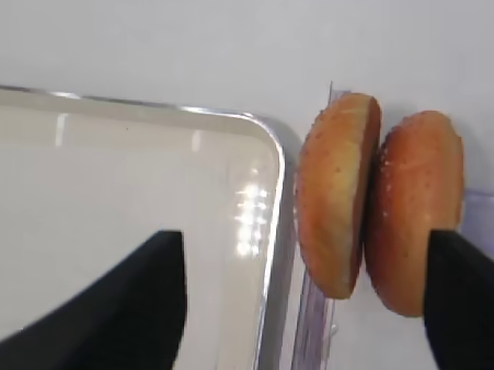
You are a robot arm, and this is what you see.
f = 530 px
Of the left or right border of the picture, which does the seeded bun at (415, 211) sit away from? left
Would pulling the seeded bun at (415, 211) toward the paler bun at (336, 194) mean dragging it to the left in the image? yes
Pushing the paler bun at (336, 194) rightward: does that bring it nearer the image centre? no
